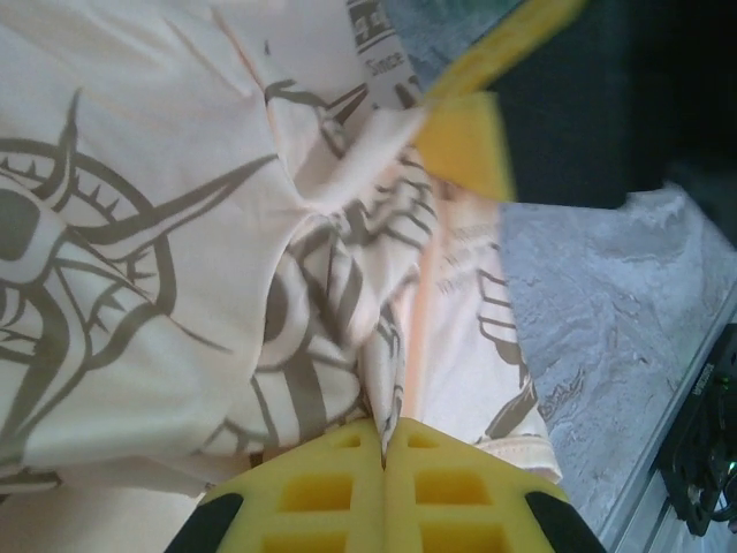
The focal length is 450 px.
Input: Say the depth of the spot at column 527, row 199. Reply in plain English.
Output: 133 millimeters.
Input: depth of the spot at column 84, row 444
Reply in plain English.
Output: Around 82 millimeters.
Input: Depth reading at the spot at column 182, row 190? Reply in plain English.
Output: 109 millimeters from the camera.
